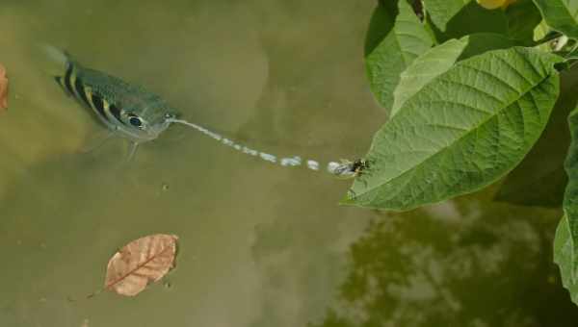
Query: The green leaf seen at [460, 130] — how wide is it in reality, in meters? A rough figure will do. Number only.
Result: 0.07
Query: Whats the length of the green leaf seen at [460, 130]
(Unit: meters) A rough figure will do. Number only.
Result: 0.15
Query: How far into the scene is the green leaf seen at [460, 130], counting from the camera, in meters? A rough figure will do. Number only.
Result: 0.57
